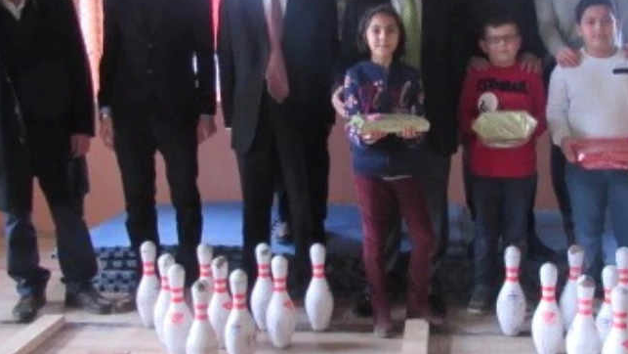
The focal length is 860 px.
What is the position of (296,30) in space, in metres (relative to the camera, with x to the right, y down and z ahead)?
(-0.05, -0.42, 2.47)

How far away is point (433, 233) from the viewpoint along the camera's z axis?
245cm

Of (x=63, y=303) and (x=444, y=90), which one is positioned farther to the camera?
(x=63, y=303)

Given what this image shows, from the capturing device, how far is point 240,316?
223cm

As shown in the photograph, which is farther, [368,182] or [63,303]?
[63,303]

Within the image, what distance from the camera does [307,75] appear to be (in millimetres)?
2485

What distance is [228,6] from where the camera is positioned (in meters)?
2.52

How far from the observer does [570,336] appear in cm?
215

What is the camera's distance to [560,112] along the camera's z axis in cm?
244

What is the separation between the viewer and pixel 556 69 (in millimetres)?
2468

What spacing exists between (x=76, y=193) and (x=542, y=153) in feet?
5.87

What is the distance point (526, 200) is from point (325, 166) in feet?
2.00

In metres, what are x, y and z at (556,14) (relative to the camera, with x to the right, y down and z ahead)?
(0.73, -0.49, 2.53)

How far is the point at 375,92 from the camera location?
230cm

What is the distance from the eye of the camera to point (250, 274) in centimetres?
266

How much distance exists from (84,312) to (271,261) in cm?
68

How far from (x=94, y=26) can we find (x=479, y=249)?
6.50 ft

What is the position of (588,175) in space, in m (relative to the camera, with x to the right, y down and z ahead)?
(0.79, 0.00, 2.44)

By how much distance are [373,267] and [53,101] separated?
1.08 metres

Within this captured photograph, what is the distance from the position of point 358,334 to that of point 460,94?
2.46ft
